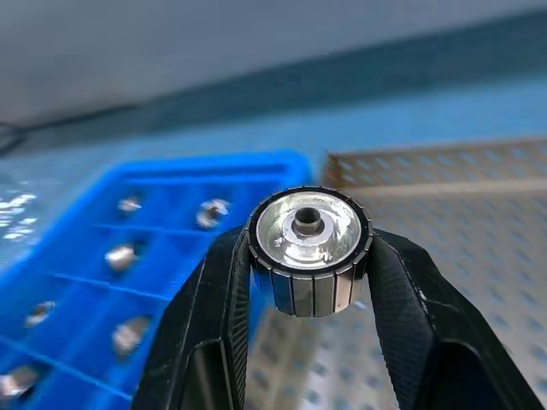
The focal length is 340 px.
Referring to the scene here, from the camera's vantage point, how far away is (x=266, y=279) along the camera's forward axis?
9.1 cm

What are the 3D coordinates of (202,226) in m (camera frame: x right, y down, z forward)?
(-0.051, 0.015, 0.269)

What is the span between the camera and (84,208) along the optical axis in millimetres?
313

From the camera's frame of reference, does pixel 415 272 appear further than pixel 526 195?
No

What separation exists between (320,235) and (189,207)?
8.08 inches

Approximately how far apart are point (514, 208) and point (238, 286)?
0.688 ft

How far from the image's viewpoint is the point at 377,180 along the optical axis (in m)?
0.26

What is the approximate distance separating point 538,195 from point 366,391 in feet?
0.53

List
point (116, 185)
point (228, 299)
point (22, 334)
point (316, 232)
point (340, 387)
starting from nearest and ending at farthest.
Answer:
point (228, 299), point (316, 232), point (340, 387), point (22, 334), point (116, 185)

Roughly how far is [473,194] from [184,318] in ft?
0.73

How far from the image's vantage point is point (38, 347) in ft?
0.76

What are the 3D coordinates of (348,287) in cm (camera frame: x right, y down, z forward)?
(2.2, 2.1, 9.0)

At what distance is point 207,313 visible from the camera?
6.3cm

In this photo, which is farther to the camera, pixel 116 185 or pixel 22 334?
pixel 116 185

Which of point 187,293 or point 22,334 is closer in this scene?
point 187,293

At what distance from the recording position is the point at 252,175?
25.8 cm

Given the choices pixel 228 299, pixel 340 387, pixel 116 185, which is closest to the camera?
pixel 228 299

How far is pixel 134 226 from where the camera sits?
0.932 ft

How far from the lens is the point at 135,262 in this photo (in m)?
0.27

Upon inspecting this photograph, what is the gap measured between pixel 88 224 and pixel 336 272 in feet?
0.96

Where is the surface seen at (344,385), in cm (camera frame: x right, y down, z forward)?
(4.0, 9.2, 17.2)

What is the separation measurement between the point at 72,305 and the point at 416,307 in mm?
269

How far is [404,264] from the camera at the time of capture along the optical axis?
72 mm
